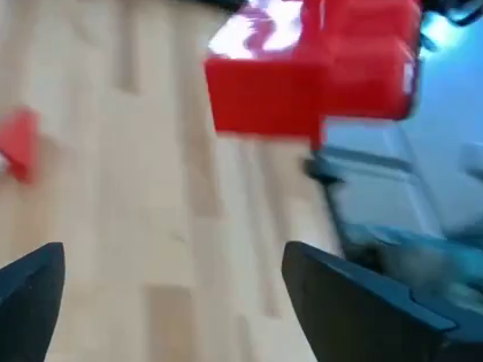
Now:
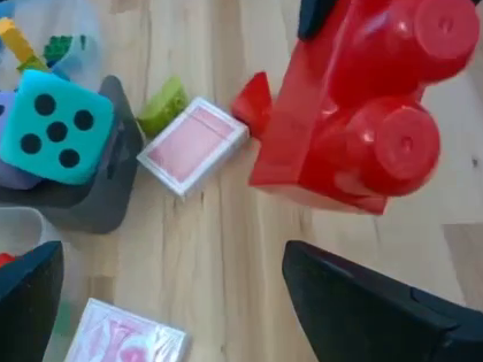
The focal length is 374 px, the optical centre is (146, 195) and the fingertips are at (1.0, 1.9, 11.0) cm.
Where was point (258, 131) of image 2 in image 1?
[13, 167]
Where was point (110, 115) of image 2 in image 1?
out of view
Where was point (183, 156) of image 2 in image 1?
out of view
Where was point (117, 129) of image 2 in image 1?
out of view
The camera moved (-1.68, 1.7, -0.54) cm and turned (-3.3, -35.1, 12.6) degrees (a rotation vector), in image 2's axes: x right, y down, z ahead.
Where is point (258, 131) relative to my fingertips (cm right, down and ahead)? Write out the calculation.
Same point in image 1: (13, 167)
Lens distortion: small
Without the rotation = (13, 167) rotated by (3.3, 35.1, -12.6) degrees = (243, 149)
Parallax in y = 149 - 131 = 18 px
Pixels from centre = 149 - 195 = -46 px
Depth = (focal length * move down - pixels from centre * move ahead) / parallax = (374 * 1.7 - (-46) * (-0.54)) / 18 = (635.8 - 24.84) / 18 = 610.96 / 18 = 33.9 cm
Right of the camera = (x - centre x) * depth / focal length = (258 - 146) * 33.9 / 374 = 10.2 cm
Down from the camera = (y - centre y) * depth / focal length = (131 - 195) * 33.9 / 374 = -5.8 cm
From the fingertips = (right, down, depth) - fingertips = (10.2, -5.8, 33.9) - (1.0, 1.9, 11.0) = (9.2, -7.7, 22.9) cm
Would the fingertips close on that exact spot? no
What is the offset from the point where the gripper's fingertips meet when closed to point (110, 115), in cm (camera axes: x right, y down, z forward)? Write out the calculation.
Same point in image 1: out of view, so can't triangulate
Depth ≈ 31.5 cm
Right of the camera = (x - centre x) * depth / focal length = (110 - 146) * 31.5 / 374 = -3.0 cm
Down from the camera = (y - centre y) * depth / focal length = (115 - 195) * 31.5 / 374 = -6.7 cm
From the fingertips = (right, down, depth) - fingertips = (-3.0, -6.7, 31.5) - (1.0, 1.9, 11.0) = (-4.0, -8.6, 20.5) cm
Would the fingertips close on that exact spot? no
